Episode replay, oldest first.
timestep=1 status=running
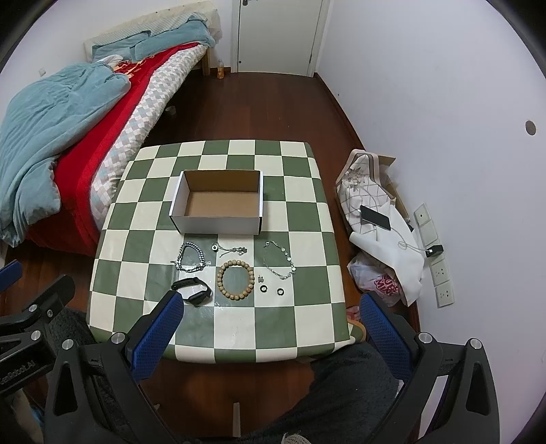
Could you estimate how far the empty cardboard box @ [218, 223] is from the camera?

Roughly 0.391m.

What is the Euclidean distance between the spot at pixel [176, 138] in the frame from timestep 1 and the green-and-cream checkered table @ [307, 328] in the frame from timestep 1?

Roughly 1.346m.

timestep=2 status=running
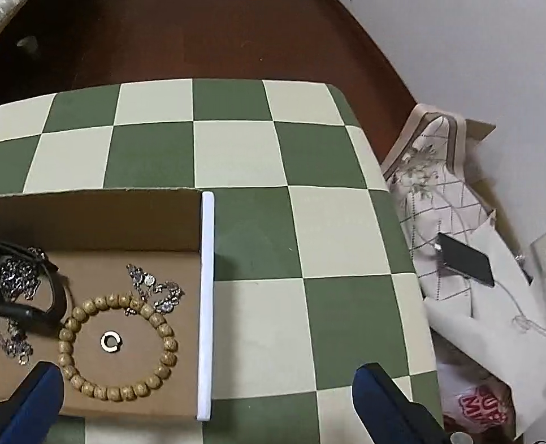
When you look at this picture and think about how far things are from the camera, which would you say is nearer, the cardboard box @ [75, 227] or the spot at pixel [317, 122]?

The cardboard box @ [75, 227].

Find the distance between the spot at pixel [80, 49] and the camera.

Roughly 1.054m.

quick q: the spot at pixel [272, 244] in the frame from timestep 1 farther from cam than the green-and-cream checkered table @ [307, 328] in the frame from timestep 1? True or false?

True.

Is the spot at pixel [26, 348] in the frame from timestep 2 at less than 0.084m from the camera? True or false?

False.

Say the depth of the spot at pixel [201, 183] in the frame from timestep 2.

Roughly 0.271m.

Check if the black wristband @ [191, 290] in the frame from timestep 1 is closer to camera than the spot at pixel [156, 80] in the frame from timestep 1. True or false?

True.

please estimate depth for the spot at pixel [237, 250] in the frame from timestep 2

Roughly 0.246m.

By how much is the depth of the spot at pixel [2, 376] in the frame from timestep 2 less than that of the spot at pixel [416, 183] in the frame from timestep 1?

0.604m.

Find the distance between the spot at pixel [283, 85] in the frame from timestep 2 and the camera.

Roughly 0.359m.

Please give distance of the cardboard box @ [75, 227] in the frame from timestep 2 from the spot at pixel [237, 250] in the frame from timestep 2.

Roughly 0.113m.

